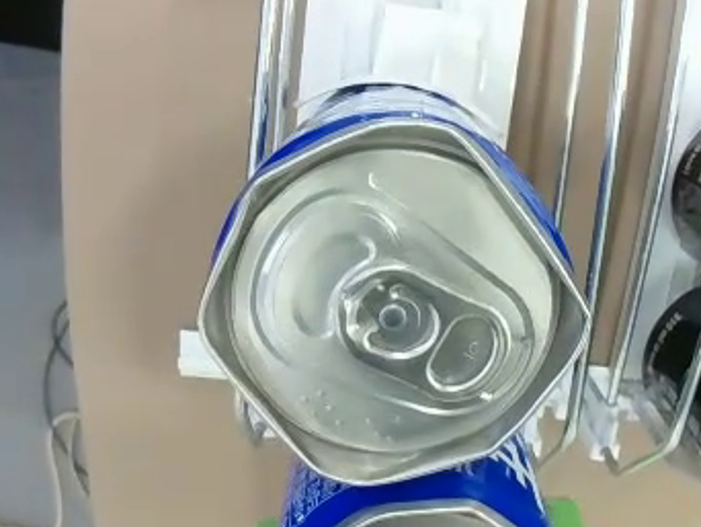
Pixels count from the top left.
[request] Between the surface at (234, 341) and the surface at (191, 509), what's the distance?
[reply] around 21.0 centimeters
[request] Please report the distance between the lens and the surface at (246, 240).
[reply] around 9.9 centimeters
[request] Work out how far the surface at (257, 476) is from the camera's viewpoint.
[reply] around 27.8 centimeters
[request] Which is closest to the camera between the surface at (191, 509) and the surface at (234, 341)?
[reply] the surface at (234, 341)
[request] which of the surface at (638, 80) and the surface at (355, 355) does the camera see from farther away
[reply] the surface at (638, 80)
